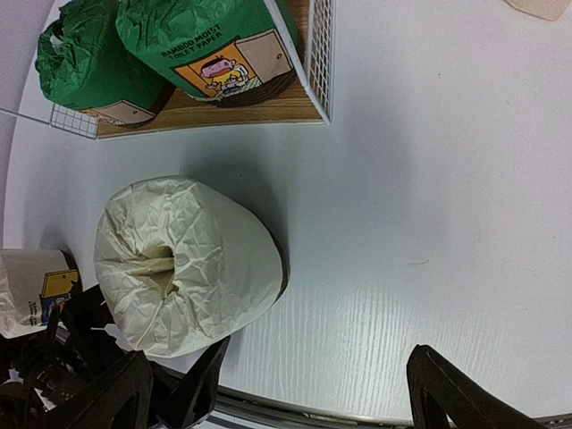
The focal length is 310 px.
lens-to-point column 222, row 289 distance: 6.5 in
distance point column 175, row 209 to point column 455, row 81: 9.7 in
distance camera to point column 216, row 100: 9.6 in
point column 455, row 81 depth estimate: 8.7 in
